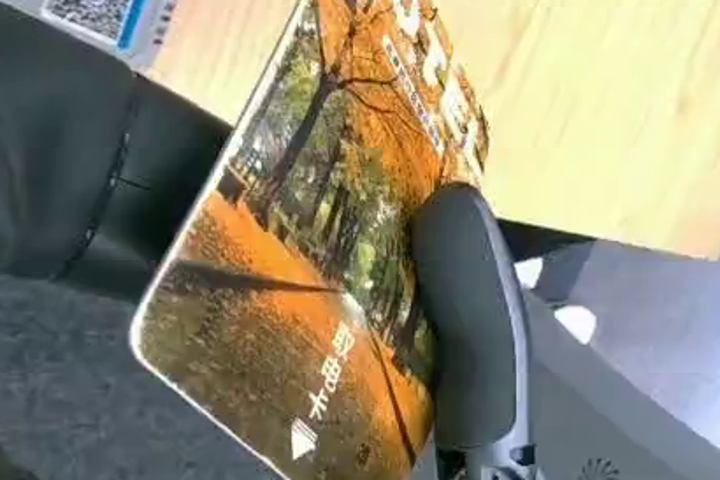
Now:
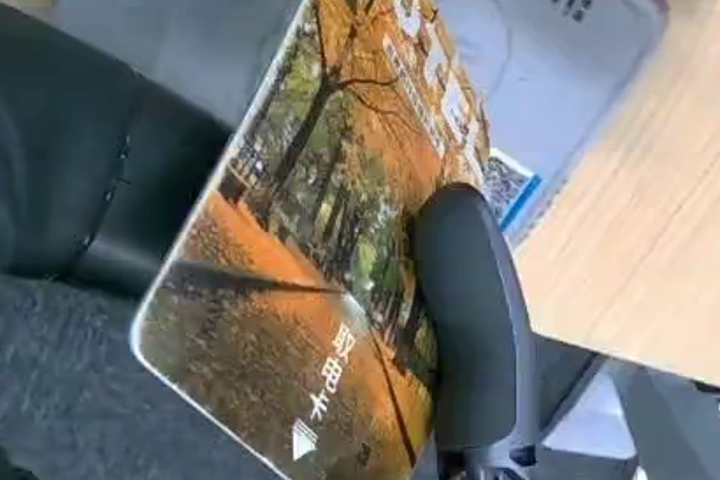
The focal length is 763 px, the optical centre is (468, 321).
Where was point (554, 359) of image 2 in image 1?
hidden
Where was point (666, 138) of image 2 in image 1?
out of view
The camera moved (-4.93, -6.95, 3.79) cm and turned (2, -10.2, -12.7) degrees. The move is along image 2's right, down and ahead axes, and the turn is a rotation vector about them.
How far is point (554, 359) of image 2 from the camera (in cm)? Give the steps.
Match in image 1: hidden, so can't triangulate
Estimated depth ≈ 143.4 cm
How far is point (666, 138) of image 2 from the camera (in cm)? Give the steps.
Match in image 1: out of view, so can't triangulate
Estimated depth ≈ 24.9 cm
